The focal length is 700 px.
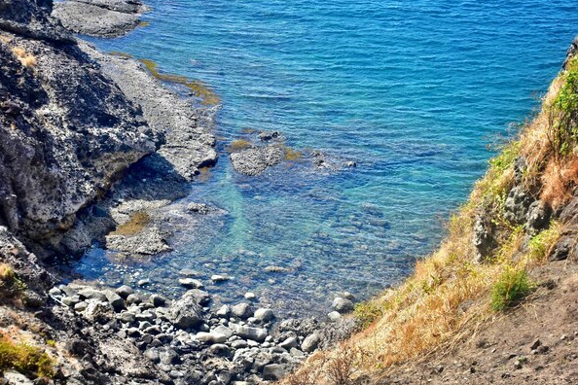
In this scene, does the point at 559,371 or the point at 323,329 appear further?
the point at 323,329

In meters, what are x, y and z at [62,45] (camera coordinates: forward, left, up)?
(42.48, 13.68, 8.92)

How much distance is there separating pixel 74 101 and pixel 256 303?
16.7m

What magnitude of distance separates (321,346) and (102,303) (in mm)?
8373

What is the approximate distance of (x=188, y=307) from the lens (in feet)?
87.6

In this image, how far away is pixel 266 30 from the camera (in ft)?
213

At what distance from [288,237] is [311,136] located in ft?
42.3

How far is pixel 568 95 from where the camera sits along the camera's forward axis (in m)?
18.5

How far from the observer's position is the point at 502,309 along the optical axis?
623 inches

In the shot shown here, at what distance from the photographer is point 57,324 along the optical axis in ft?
65.2

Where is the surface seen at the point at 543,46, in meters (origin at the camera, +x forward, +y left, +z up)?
(59.01, -21.44, 12.34)

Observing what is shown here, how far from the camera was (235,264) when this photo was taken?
31283mm

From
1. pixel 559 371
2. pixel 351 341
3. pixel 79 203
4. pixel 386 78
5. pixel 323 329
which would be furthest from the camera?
pixel 386 78

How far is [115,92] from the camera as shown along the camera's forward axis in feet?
139

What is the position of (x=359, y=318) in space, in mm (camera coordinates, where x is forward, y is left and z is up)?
(24765, -2490, -4448)

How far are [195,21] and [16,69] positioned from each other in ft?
106

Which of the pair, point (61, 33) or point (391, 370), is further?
point (61, 33)

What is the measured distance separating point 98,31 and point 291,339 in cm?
4252

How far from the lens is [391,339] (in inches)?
742

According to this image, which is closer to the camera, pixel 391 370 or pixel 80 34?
pixel 391 370

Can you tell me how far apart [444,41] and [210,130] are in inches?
1026

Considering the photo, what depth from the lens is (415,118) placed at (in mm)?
48110

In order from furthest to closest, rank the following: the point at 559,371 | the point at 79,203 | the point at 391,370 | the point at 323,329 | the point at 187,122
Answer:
the point at 187,122, the point at 79,203, the point at 323,329, the point at 391,370, the point at 559,371
